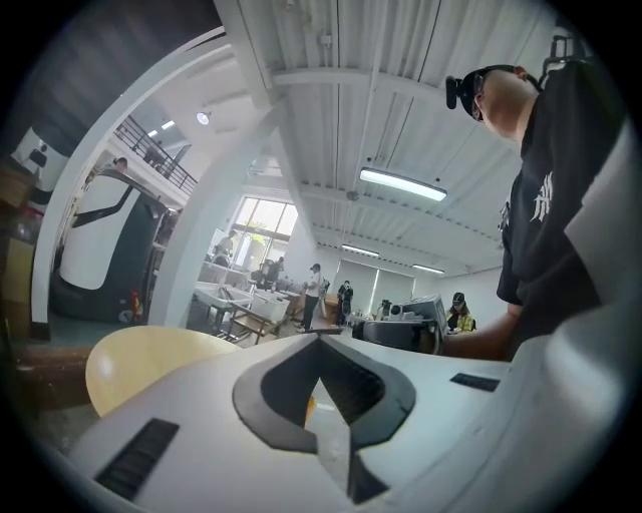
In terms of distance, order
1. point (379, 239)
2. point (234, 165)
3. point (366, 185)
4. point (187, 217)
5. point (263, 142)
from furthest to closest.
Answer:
point (379, 239) > point (366, 185) > point (263, 142) > point (234, 165) > point (187, 217)

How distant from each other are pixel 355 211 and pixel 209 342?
3.213 meters

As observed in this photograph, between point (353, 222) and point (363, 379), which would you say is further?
point (353, 222)

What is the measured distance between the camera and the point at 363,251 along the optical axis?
3.957 meters

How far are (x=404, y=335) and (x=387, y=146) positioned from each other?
2105 millimetres

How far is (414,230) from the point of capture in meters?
3.154

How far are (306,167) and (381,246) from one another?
2817 mm

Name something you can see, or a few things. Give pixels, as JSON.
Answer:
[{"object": "table", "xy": [150, 356]}]

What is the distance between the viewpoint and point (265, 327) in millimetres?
1010

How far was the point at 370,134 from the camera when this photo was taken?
1443 millimetres

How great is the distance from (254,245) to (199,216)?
125.10 inches

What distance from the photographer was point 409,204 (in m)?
2.428

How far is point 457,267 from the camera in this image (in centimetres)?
356.9

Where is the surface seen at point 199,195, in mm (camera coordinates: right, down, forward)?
(-901, -454, 892)

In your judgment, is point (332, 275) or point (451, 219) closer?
point (451, 219)

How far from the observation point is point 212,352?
0.461m

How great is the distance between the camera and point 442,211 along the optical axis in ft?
7.383

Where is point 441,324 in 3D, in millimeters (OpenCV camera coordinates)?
(188, 105, 191)
